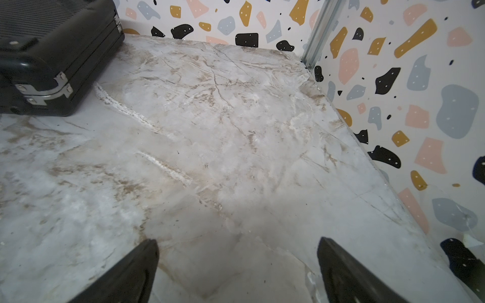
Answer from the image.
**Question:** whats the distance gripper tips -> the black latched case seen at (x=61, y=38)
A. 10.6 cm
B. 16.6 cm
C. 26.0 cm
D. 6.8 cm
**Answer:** C. 26.0 cm

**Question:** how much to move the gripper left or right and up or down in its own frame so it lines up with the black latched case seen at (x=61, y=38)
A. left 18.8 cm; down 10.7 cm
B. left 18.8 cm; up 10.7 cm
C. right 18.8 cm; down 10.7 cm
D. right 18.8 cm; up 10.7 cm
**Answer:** B. left 18.8 cm; up 10.7 cm

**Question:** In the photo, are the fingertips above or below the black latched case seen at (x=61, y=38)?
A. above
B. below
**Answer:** B. below

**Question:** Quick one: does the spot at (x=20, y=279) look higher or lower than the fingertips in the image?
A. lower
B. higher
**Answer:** A. lower

